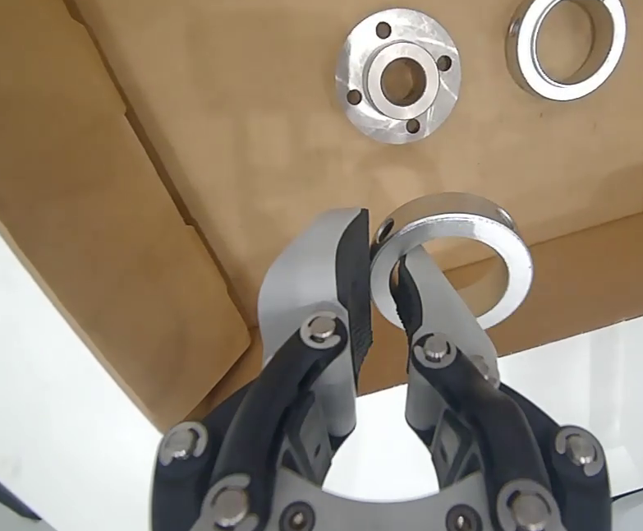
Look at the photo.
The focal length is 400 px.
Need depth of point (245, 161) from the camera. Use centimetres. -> 19.5
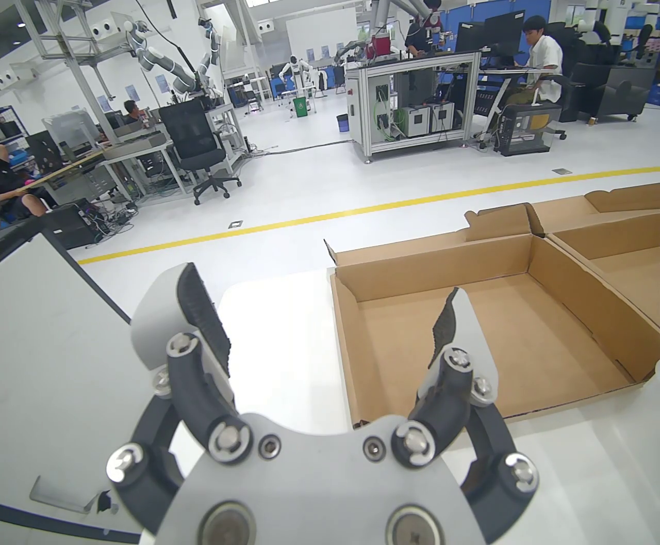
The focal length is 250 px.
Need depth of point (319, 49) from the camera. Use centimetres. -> 517.0
